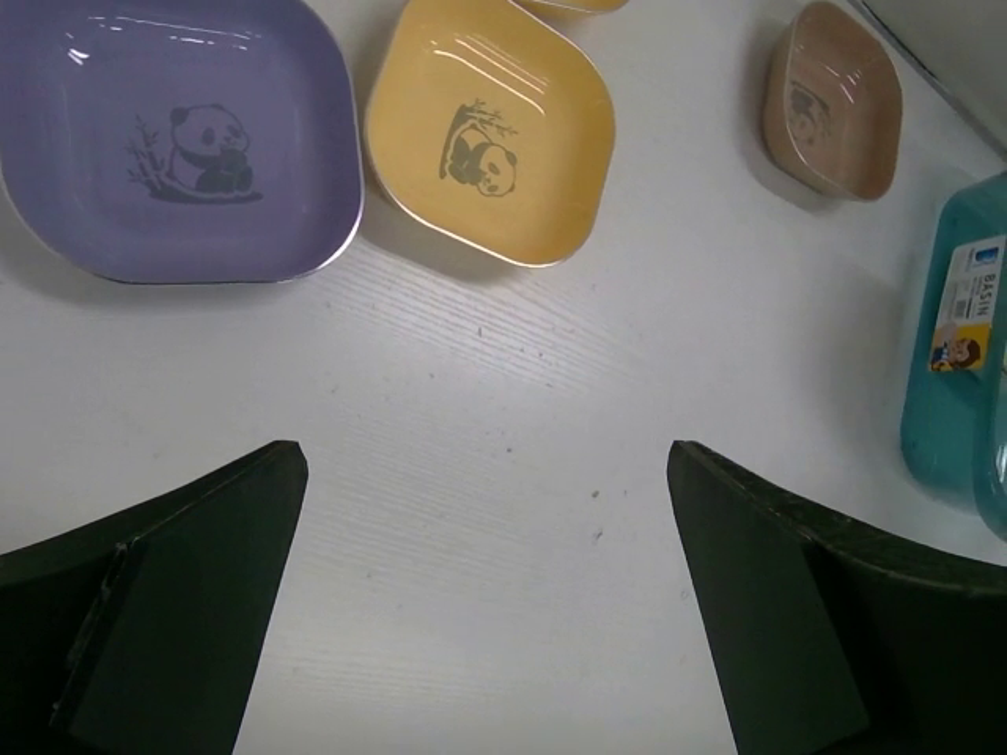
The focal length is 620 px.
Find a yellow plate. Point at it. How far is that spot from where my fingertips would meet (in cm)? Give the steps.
Where the fingertips would meet: at (483, 453), depth ≈ 14.9 cm
Yellow plate: at (491, 126), depth ≈ 36.3 cm
Ahead = object depth − fingertip depth = 36.3 − 14.9 = 21.4 cm
Right of the fingertips ≈ -0.4 cm
Down from the fingertips ≈ -17.0 cm
Straight-line distance = √(ahead² + right² + down²) = √(21.4² + (-0.4)² + (-17.0)²) = 27.3 cm
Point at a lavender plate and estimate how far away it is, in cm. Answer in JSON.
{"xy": [180, 145], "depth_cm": 28.9}
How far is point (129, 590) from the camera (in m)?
0.08
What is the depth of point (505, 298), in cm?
36.8
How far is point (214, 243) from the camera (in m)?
0.29
